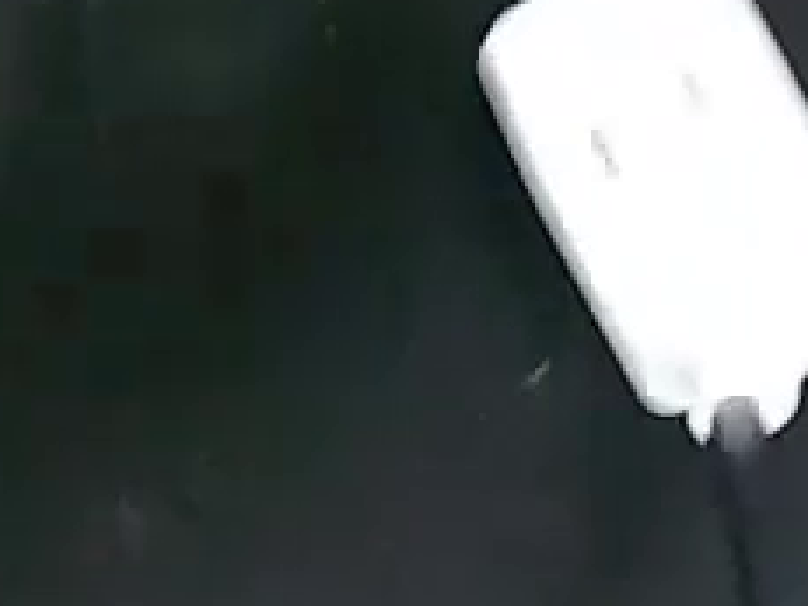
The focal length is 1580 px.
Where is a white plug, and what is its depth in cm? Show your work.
Position in the image: (680, 169)
Endpoints: (551, 223), (802, 98)
Size in pixels = sqrt((802 - 551)^2 + (223 - 98)^2) = 280 px
Real size ≈ 3.1 cm
Distance from the camera = focal length * real size / size in pixels = 1580 * 3.1 / 280 = 17.5 cm
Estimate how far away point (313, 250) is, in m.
0.194
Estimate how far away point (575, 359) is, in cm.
20.1
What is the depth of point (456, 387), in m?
0.200
